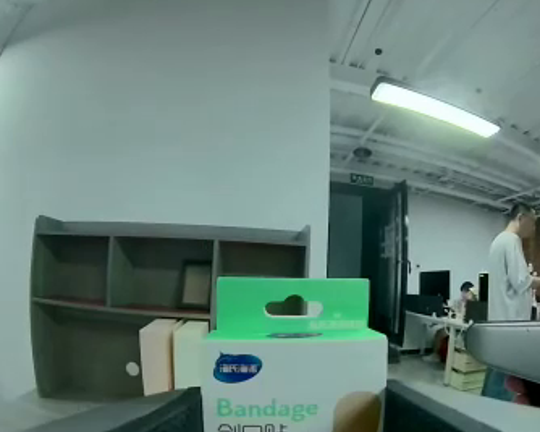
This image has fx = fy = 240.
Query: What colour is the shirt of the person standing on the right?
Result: The standing person's shirt is white.
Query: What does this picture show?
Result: A gripper holds a green and white bandage box in front of a grey shelf unit, with people and desks in an office area on the right.
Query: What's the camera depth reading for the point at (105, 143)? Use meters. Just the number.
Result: 0.83
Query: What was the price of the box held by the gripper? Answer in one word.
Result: Unknown
